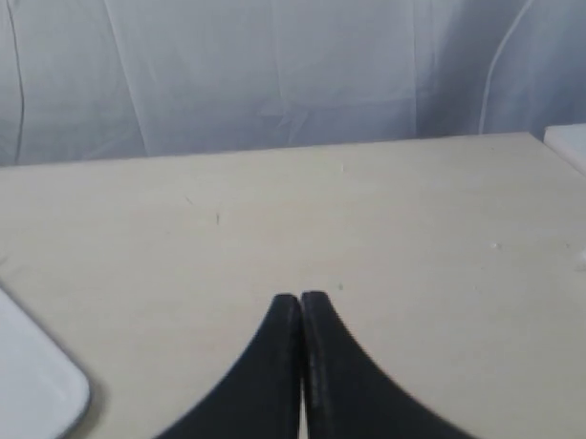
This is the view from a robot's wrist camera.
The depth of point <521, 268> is forty-three centimetres.
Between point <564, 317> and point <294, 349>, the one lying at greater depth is point <564, 317>.
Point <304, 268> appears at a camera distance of forty-five centimetres.
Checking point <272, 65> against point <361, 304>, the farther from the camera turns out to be point <272, 65>.
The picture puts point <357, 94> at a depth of eighty centimetres.
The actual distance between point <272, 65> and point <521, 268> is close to fifty-two centimetres.
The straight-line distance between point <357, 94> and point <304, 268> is forty-five centimetres.
